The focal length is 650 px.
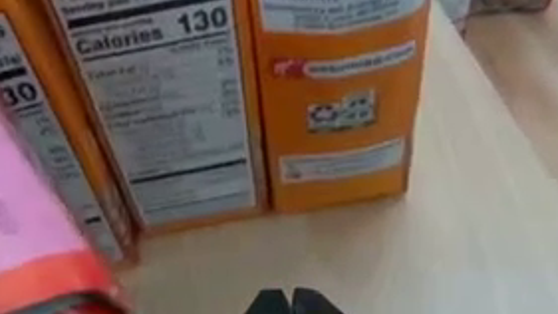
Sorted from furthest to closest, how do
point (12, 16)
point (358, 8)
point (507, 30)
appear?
1. point (507, 30)
2. point (358, 8)
3. point (12, 16)

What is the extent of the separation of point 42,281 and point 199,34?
0.278 ft

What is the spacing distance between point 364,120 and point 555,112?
287 millimetres

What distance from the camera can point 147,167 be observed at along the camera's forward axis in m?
0.176

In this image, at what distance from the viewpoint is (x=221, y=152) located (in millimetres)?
177

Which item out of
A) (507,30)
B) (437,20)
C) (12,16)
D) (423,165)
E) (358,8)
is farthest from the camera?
(507,30)

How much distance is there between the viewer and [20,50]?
0.125m

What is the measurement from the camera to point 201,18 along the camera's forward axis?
5.46 inches

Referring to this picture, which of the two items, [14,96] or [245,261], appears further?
[245,261]

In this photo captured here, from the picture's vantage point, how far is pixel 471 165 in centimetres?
21.5

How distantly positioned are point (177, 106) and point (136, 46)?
22mm

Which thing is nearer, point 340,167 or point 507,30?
point 340,167

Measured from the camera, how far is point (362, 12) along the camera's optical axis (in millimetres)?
140

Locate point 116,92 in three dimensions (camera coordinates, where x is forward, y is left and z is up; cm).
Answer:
(15.2, 3.9, 1.5)

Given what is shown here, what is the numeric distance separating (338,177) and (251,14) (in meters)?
0.068

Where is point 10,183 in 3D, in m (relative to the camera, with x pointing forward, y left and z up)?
(0.077, 0.033, -0.003)

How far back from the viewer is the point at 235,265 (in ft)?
0.644

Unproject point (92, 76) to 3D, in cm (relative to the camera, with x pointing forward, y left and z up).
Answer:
(14.6, 4.3, 1.8)

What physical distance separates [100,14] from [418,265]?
0.380 ft

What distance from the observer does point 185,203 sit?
0.193 m

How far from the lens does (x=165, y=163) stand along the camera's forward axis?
0.177 meters

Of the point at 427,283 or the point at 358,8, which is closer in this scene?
the point at 358,8

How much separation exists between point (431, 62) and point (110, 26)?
5.57 inches
